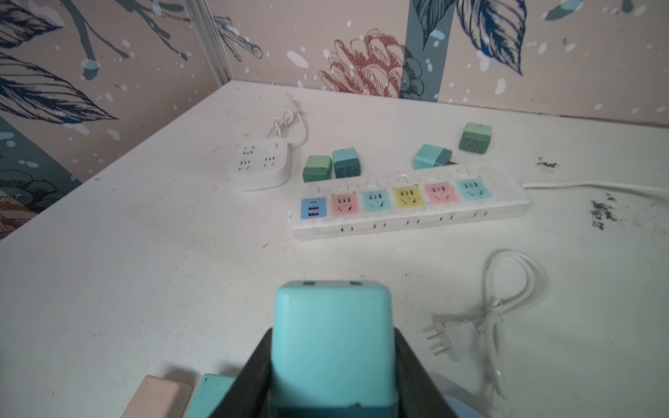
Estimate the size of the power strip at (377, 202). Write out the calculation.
Physical span ≈ 29.8 cm
Edge pixels: (291, 212), (522, 186)
Span in pixels = √((522 − 291)² + (212 − 186)²) = 232 px
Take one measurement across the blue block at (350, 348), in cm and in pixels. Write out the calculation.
Physical span ≈ 3.9 cm
Edge pixels: (271, 348), (394, 349)
Span in pixels = √((394 − 271)² + (349 − 348)²) = 123 px
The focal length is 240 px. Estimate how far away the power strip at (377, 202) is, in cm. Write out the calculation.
Depth = focal length × physical span / span in pixels = 240 × 29.8 / 232 = 30.8 cm
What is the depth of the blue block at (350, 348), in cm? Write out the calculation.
Depth = focal length × physical span / span in pixels = 240 × 3.9 / 123 = 7.6 cm
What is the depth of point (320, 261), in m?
0.30
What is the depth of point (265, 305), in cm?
27.1
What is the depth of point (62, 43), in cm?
44.8
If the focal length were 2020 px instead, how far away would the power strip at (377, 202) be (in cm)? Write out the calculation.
Depth = focal length × physical span / span in pixels = 2020 × 29.8 / 232 = 259.5 cm
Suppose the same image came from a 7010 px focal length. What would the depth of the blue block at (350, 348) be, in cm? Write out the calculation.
Depth = focal length × physical span / span in pixels = 7010 × 3.9 / 123 = 222.3 cm
